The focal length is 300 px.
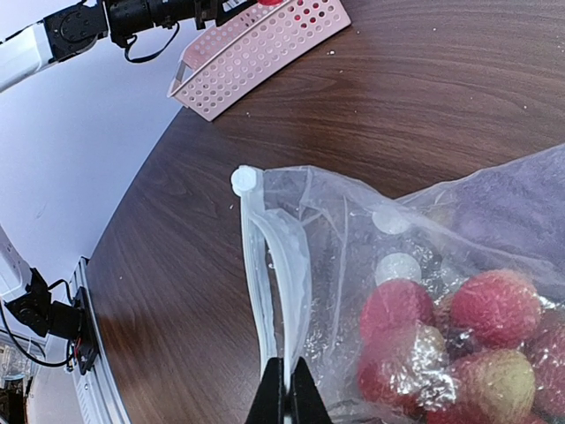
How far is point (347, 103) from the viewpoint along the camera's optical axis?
11.32 inches

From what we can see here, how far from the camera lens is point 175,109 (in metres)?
0.63

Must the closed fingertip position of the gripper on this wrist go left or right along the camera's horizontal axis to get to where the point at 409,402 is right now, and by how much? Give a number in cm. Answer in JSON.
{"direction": "right", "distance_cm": 5.6}

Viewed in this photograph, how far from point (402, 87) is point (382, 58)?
0.06 m

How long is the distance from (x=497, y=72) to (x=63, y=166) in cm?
73.1

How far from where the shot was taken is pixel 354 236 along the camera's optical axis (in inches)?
7.97

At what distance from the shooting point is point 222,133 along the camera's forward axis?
1.344 ft

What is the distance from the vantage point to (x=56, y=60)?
0.24 m

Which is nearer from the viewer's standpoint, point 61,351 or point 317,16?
point 317,16

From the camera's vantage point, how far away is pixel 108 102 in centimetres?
53.1

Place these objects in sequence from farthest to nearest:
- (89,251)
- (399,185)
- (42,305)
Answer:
(89,251) > (42,305) > (399,185)

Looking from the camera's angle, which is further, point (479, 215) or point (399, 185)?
point (399, 185)

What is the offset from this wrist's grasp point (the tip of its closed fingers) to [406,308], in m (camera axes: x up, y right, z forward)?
(0.004, 0.060, 0.049)

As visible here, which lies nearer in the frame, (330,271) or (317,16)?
(330,271)

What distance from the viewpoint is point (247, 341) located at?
0.23 metres

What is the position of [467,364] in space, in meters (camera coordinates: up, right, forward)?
(-0.070, 0.082, 0.106)

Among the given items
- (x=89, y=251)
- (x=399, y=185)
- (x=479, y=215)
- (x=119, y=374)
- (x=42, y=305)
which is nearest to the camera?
(x=479, y=215)

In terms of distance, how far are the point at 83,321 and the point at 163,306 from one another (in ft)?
0.80

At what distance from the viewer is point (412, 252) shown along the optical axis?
0.18 m

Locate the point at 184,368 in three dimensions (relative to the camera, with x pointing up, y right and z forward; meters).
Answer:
(-0.154, -0.099, 0.253)

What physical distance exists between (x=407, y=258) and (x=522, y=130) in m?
0.13

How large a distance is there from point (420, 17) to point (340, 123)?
185 mm

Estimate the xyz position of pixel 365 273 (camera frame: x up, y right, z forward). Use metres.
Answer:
(-0.042, 0.052, 0.191)

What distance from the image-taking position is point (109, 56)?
50.0 centimetres

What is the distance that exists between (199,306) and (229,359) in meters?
0.07

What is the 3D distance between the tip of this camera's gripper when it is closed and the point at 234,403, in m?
0.16

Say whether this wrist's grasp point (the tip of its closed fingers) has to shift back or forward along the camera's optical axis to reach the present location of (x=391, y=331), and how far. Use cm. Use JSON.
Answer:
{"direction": "forward", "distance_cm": 4.6}
